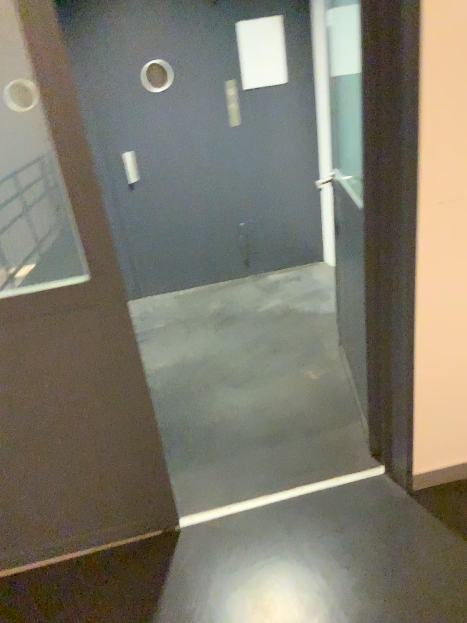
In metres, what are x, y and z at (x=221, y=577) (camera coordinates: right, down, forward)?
(-0.04, 0.91, 1.73)

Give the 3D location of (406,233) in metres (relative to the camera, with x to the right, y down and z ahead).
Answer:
(0.53, -0.22, 1.56)

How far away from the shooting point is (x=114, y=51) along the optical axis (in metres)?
3.37

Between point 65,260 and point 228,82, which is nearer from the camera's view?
point 65,260

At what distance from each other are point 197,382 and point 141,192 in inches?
64.3

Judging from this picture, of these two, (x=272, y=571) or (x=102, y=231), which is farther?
(x=272, y=571)

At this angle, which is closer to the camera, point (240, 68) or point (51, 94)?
point (51, 94)

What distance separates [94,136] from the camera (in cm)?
356

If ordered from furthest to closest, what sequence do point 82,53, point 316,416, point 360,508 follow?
point 82,53 → point 316,416 → point 360,508

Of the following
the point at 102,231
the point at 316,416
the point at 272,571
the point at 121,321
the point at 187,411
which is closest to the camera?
the point at 102,231

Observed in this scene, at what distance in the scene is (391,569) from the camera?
1.68 m

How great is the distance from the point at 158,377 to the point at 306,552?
1.41 metres

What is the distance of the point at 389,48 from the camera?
147cm

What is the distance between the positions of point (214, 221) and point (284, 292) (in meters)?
0.78

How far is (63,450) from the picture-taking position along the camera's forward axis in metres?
1.75

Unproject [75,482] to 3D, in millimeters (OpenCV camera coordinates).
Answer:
(-553, 624, 1816)

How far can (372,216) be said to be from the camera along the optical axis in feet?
5.86

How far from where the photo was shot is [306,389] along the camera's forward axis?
2.64 metres

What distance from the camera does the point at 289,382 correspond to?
2719 mm

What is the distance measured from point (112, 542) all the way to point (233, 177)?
2713 millimetres

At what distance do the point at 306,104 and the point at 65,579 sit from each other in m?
3.31

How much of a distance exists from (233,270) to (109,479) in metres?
2.53

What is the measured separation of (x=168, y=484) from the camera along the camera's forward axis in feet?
6.48
